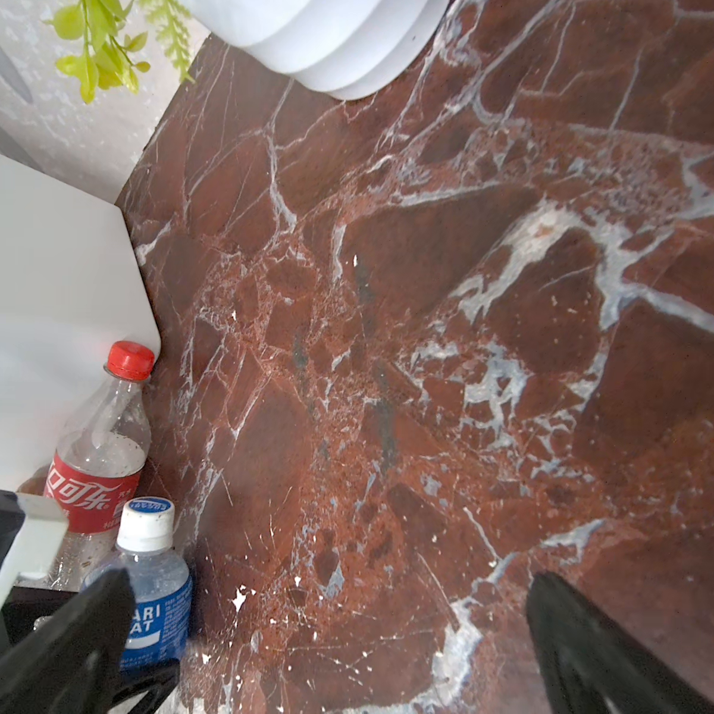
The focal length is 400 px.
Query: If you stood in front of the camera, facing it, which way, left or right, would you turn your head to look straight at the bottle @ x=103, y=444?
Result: right
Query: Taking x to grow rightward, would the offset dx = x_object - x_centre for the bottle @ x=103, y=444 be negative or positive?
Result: negative
